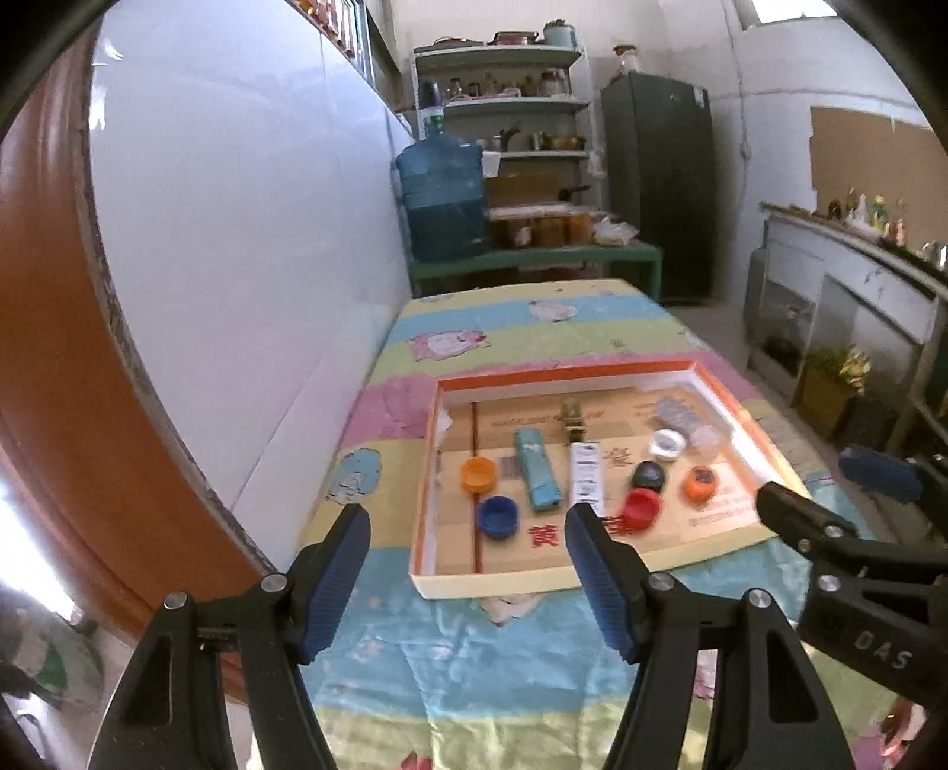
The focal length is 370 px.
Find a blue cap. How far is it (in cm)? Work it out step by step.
Location: (495, 517)
Edge pixels: (476, 517), (518, 517)
Size in pixels = 518 − 476 = 42 px
Actual size ≈ 3.0 cm
Distance from the camera = focal length × actual size ÷ size in pixels = 370 × 3.0 ÷ 42 = 26.4 cm
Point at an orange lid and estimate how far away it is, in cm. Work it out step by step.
Location: (479, 471)
Edge pixels: (460, 475), (496, 475)
Size in pixels = 496 − 460 = 36 px
Actual size ≈ 2.8 cm
Distance from the camera = focal length × actual size ÷ size in pixels = 370 × 2.8 ÷ 36 = 28.8 cm
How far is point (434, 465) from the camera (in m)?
0.30
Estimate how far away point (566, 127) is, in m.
1.73
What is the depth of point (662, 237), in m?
1.71
